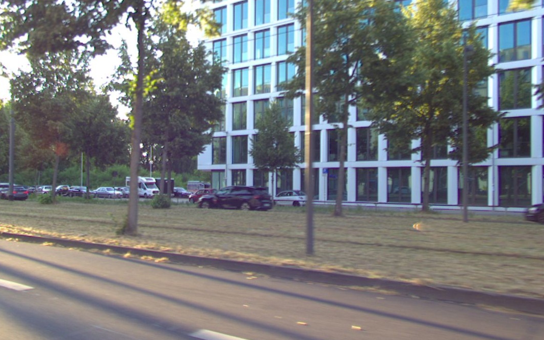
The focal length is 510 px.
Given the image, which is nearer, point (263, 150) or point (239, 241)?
point (239, 241)

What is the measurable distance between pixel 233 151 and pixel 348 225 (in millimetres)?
35823

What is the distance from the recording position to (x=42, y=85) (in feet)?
102

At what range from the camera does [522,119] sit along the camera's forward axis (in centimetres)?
3971

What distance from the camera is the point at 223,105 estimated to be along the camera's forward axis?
26.6 m

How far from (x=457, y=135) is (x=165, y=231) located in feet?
66.9

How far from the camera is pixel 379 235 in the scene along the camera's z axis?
47.2 ft

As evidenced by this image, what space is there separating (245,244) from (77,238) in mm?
3770

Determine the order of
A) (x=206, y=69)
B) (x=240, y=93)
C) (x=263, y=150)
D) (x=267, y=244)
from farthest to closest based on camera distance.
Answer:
(x=240, y=93) → (x=263, y=150) → (x=206, y=69) → (x=267, y=244)

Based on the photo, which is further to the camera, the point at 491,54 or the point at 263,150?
the point at 263,150

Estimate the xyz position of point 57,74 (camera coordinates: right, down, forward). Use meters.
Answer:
(-13.56, -5.89, 30.58)

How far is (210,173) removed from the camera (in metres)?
54.9

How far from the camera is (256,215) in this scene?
2200 cm

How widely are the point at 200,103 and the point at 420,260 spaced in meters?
17.9

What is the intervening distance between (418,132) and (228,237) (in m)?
20.4

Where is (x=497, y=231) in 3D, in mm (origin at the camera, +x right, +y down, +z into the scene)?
(6520, 1767, 16273)

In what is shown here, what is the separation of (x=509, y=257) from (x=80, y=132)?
42193 millimetres

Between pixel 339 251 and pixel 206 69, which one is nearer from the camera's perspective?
pixel 339 251

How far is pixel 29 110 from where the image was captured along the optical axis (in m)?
30.7

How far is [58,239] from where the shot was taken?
11059 mm

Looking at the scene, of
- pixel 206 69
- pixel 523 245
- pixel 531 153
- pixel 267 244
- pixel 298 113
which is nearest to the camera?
pixel 267 244

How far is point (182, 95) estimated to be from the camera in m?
25.0

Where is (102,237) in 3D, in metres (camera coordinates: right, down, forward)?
(-3.90, 1.52, 11.27)
